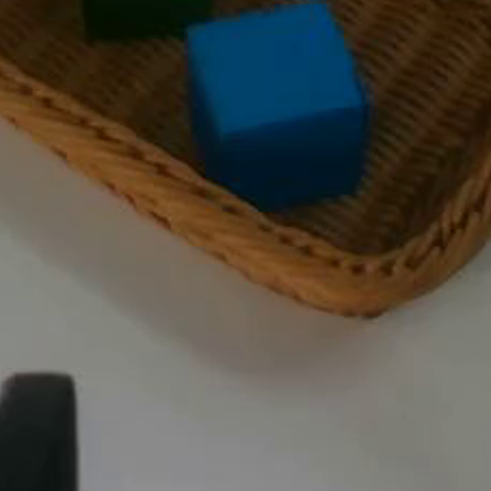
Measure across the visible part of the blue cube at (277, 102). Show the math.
Physical size ≈ 6.8 cm
Endpoints: (259, 11), (298, 204)
Size in pixels = √((298 - 259)² + (204 - 11)²) = 197 px
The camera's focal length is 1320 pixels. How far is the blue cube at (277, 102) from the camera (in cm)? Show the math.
Distance = focal length · physical size / size in pixels = 1320 · 6.8 / 197 = 45.6 cm
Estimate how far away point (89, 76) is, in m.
0.509
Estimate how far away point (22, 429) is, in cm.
12.2
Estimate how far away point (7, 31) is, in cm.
52.7
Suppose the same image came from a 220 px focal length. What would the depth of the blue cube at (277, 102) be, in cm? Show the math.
Distance = focal length · physical size / size in pixels = 220 · 6.8 / 197 = 7.6 cm
